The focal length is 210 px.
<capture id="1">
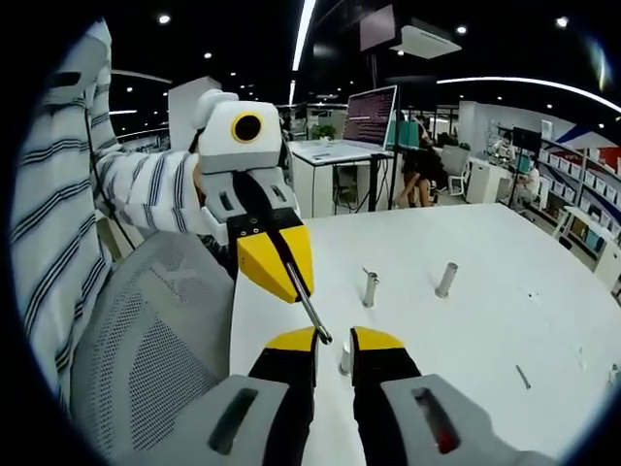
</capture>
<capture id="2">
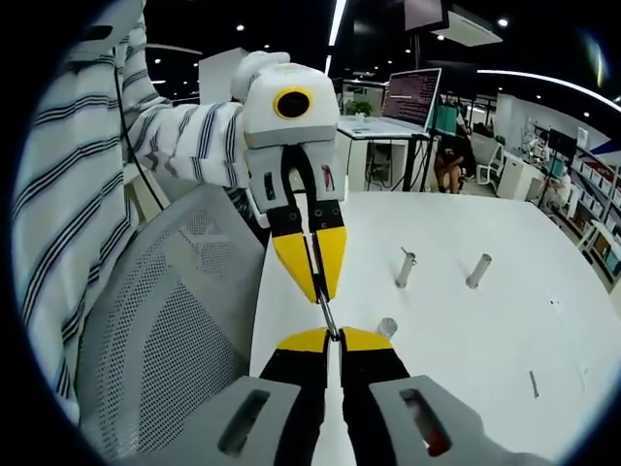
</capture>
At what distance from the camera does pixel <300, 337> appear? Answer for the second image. Roughly 3.8 inches.
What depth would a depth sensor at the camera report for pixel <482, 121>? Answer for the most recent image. The camera is 138.0 inches from pixel <482, 121>.
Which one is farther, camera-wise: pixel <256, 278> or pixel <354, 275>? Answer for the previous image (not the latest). Probably pixel <354, 275>.
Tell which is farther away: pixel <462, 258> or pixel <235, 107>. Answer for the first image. Looks like pixel <462, 258>.
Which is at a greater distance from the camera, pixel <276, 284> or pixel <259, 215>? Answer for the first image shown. I'd go with pixel <259, 215>.
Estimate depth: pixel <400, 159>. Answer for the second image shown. 75.4 inches.
